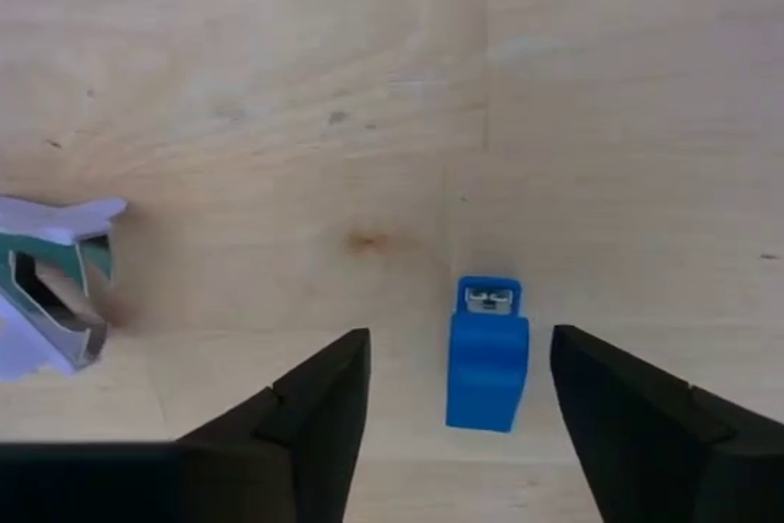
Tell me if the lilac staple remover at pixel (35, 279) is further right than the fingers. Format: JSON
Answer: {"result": false}
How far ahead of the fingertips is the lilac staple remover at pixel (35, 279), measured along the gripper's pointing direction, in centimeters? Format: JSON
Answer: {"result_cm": 2.1}
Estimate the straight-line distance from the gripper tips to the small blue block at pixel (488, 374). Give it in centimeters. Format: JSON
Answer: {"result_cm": 0.9}
